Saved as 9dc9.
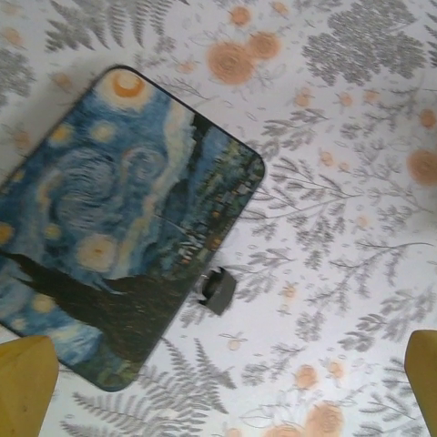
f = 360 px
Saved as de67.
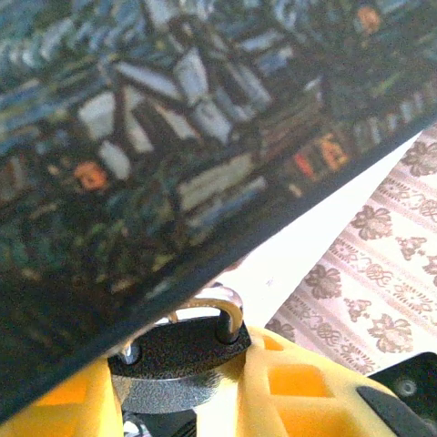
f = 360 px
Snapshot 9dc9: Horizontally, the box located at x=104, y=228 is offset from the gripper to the left.
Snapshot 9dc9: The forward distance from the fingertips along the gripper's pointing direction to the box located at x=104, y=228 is 12 centimetres.
